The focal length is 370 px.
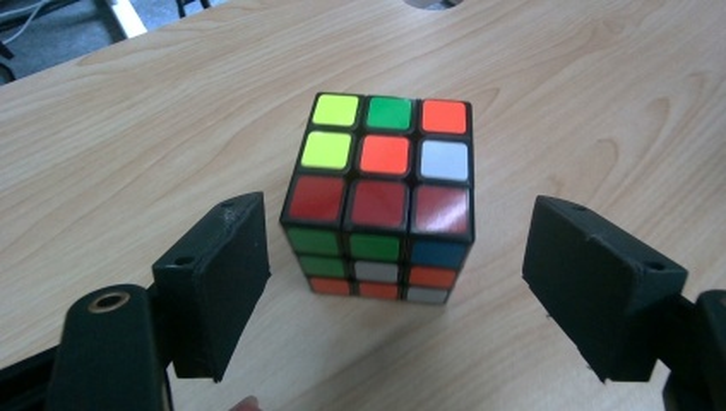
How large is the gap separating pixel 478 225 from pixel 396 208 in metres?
0.074

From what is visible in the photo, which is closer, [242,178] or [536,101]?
[242,178]

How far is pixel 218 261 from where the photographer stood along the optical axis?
0.239ft

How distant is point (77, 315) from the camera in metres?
0.060

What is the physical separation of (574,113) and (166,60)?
0.248 meters

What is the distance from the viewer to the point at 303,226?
0.106 meters

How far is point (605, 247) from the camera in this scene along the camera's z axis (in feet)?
0.239

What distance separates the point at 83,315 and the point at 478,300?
0.129 metres

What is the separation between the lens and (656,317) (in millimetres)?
68

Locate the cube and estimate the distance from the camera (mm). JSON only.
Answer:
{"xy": [382, 197], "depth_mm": 109}

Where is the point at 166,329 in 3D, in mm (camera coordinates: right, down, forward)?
(-37, 23, 69)

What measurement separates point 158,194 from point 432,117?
138 mm

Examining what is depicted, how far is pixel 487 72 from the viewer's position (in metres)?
0.221

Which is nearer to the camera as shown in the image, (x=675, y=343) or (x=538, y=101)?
(x=675, y=343)

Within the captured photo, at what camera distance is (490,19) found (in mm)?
250

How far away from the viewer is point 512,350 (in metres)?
0.138

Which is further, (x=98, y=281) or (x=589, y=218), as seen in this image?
(x=98, y=281)

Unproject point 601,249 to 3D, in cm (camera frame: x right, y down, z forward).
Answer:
(4.8, 0.9, 7.4)
